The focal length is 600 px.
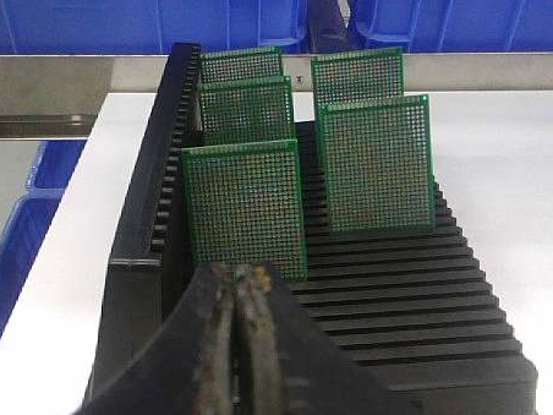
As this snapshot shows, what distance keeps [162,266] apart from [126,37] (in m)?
0.383

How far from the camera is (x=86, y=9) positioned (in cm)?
53.0

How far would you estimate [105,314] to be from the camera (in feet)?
0.759

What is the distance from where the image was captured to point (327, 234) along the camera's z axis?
357mm

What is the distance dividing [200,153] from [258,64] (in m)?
0.143

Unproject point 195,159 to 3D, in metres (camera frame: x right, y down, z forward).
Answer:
(-0.042, -0.025, 0.306)

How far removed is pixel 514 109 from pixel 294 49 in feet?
0.684

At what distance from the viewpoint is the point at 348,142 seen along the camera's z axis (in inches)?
13.52

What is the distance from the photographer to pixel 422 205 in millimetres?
352

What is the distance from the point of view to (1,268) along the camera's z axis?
890 mm

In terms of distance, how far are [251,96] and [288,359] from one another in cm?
30.8

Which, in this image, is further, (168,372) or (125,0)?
(125,0)

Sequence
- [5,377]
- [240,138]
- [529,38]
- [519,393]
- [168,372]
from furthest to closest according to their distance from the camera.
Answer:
[529,38], [240,138], [5,377], [519,393], [168,372]

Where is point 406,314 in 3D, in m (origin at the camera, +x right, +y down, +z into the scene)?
(0.062, 0.051, 0.301)

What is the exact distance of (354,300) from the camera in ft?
1.010

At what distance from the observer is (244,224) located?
12.48 inches

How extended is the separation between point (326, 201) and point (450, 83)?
0.282 metres

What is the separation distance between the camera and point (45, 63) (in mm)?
553

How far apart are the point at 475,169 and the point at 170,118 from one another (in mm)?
258

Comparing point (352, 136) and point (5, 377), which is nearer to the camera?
point (5, 377)

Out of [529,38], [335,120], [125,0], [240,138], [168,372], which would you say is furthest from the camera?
[529,38]

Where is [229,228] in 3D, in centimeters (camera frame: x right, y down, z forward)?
(-2.5, 1.1, 31.7)
